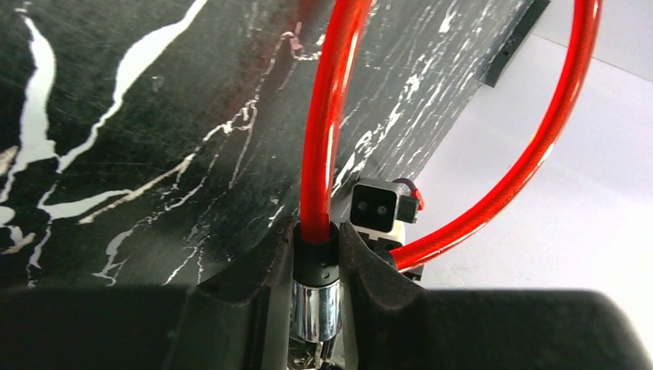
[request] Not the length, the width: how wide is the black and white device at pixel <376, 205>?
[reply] 6.0cm
